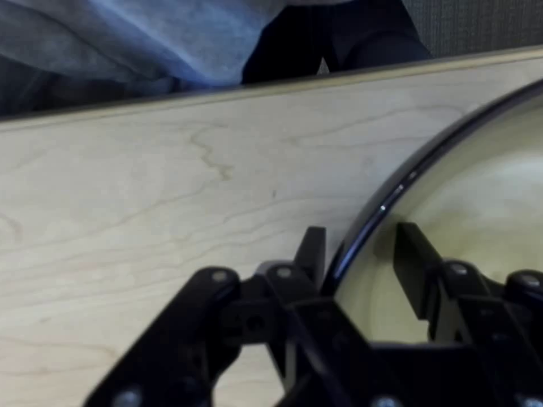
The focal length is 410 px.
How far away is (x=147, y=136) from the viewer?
0.508 feet

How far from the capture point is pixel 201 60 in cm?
13.6

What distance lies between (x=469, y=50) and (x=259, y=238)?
1.005 metres

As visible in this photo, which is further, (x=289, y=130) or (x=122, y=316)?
(x=122, y=316)

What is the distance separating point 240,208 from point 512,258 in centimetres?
13.2

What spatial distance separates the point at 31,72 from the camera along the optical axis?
0.569 ft

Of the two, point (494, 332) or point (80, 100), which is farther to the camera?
point (80, 100)

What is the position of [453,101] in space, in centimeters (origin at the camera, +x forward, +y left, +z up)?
(16.4, -7.3, 4.1)

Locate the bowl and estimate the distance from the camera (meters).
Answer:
[538,226], 0.190 meters

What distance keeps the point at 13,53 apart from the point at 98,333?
0.115 metres

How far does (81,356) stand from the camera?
0.186 meters

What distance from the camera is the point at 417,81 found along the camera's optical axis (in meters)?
0.160

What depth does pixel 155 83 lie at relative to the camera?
190 mm

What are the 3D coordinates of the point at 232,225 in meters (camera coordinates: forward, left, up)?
(0.171, 0.016, -0.009)

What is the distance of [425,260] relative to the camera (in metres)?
0.139

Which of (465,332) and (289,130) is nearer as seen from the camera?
(465,332)

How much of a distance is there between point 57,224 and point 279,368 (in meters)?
0.109

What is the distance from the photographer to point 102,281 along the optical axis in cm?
17.3
